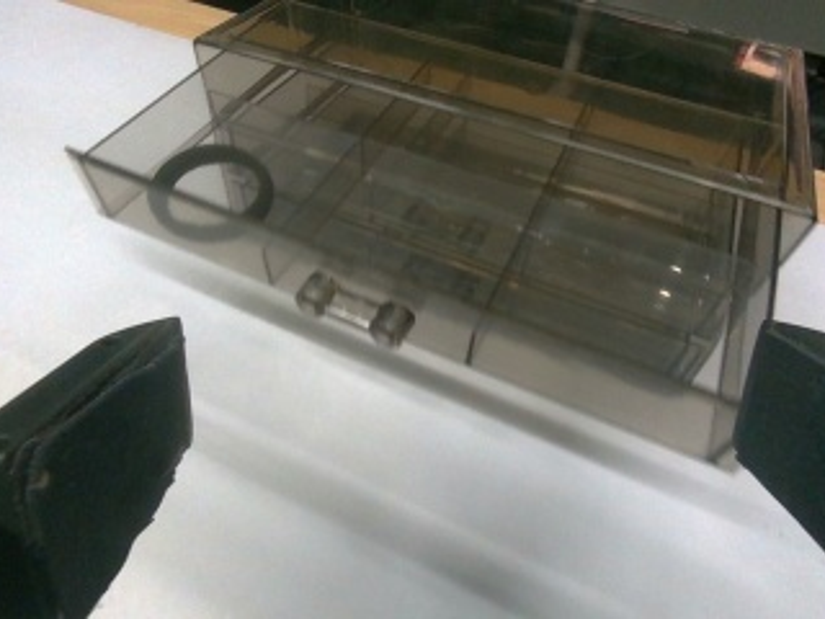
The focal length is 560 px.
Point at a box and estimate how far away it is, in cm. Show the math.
Position in the image: (506, 179)
Opposite edges: (200, 69), (776, 263)
Size in pixels = sqrt((776 - 200)**2 + (263 - 69)**2) = 608 px
Real size ~ 22.1 cm
Depth = focal length * real size / size in pixels = 560 * 22.1 / 608 = 20.4 cm
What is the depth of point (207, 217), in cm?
17.5
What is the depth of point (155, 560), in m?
0.196
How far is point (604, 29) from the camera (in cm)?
27.6
